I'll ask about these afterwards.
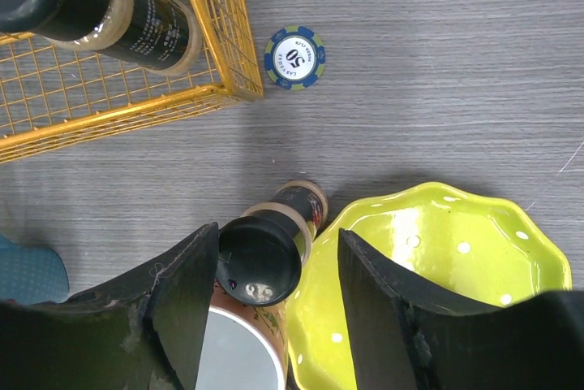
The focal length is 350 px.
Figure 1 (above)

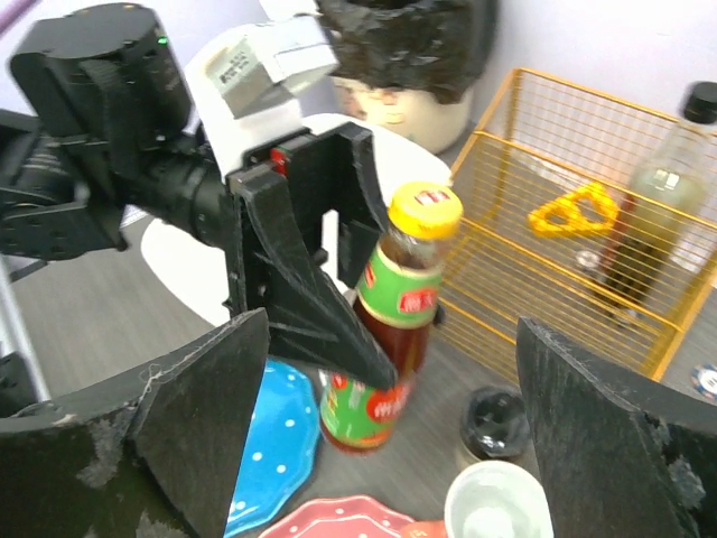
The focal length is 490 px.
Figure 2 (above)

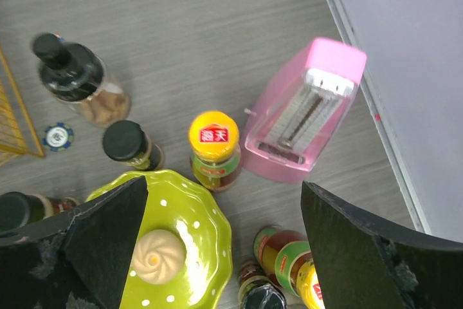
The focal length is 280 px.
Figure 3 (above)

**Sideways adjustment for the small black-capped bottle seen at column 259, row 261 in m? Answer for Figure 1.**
left: 0.007 meters

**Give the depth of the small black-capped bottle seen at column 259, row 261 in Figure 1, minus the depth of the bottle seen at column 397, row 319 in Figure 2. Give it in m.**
-0.094 meters

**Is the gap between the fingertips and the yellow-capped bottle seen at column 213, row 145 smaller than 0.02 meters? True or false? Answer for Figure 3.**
false

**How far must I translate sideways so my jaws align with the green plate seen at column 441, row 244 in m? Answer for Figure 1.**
right: 0.111 meters

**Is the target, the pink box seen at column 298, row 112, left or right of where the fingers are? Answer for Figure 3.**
right

